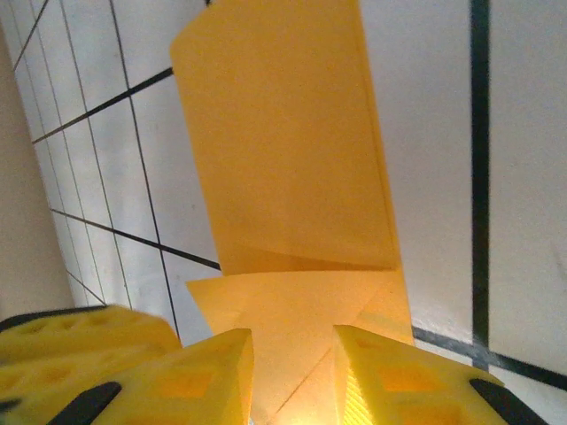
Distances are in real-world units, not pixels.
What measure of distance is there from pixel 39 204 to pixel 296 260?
587 millimetres

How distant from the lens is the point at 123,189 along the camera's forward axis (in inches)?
10.39

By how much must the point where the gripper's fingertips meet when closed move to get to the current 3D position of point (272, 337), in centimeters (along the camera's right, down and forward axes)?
(-0.7, 2.1, 6.7)

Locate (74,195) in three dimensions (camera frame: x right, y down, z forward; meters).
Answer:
(-0.234, -0.024, 0.390)

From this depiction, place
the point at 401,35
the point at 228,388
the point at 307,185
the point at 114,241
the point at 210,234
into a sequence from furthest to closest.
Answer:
the point at 114,241 > the point at 210,234 > the point at 307,185 > the point at 401,35 > the point at 228,388

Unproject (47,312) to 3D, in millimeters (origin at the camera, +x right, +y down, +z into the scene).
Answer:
(-93, 38, 137)

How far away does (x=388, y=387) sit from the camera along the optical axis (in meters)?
0.07

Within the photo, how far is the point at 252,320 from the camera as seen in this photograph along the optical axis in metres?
0.17

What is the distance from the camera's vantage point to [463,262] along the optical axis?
88 mm

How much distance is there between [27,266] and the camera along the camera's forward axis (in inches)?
22.14

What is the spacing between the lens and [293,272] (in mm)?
138

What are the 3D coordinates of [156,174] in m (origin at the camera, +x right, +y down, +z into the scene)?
(-0.078, -0.025, 0.214)

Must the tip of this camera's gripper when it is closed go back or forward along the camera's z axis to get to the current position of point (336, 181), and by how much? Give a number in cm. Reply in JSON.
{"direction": "forward", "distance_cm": 1.9}

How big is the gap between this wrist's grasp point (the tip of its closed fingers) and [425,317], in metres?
0.04

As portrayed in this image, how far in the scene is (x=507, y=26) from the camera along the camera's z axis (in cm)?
7.0

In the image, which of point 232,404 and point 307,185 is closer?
point 232,404

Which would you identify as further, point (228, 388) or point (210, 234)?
point (210, 234)

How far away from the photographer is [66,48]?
0.29 metres

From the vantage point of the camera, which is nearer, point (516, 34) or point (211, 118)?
point (516, 34)

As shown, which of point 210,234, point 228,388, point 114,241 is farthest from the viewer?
point 114,241

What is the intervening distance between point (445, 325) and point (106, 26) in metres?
0.25

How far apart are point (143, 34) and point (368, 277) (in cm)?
17.0

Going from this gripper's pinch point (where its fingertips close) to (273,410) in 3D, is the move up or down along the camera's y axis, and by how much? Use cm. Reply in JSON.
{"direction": "down", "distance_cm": 6.3}

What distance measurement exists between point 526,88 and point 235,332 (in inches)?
3.29

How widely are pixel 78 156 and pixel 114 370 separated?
1.000 feet

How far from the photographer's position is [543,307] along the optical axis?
0.254ft

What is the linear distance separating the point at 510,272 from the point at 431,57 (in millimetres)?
54
